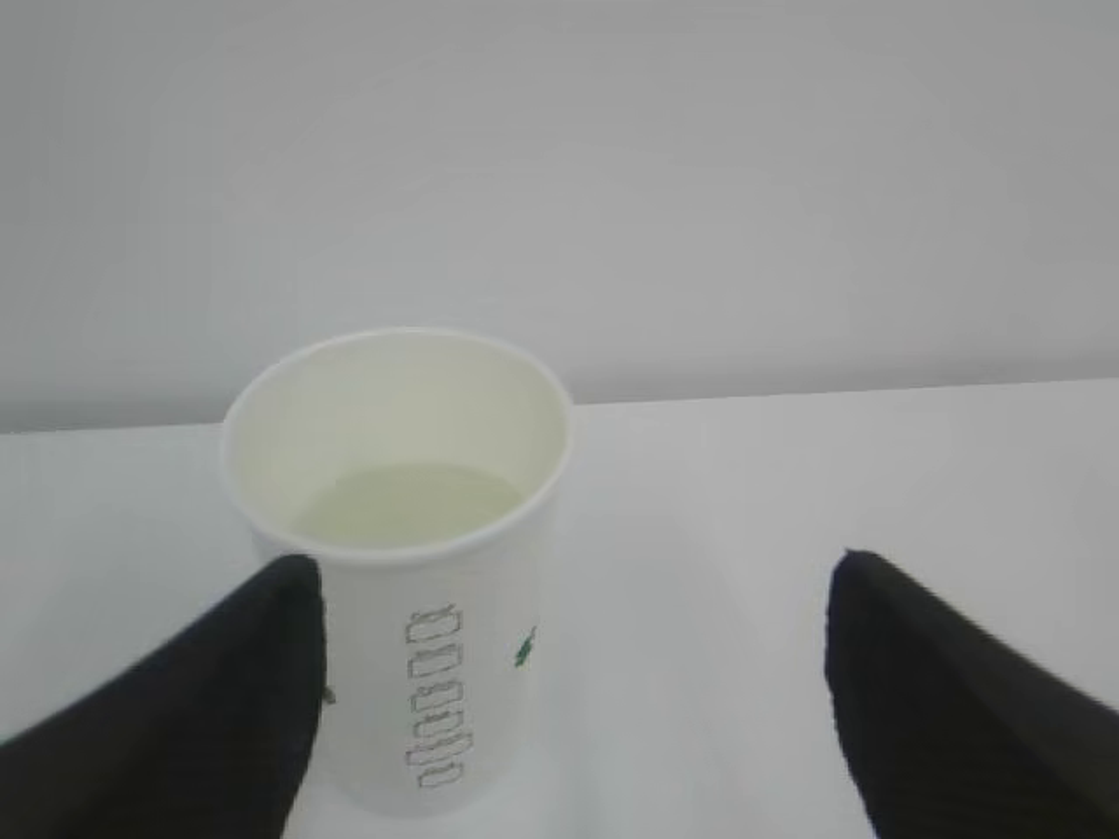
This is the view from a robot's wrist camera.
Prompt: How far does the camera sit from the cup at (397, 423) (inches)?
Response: Seen from the camera, the cup at (397, 423) lies at a depth of 9.9 inches.

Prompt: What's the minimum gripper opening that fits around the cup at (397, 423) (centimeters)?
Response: The physical width of the cup at (397, 423) comes out to 6.6 centimeters.

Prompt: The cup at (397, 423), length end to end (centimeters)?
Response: The overall length of the cup at (397, 423) works out to 12.9 centimeters.

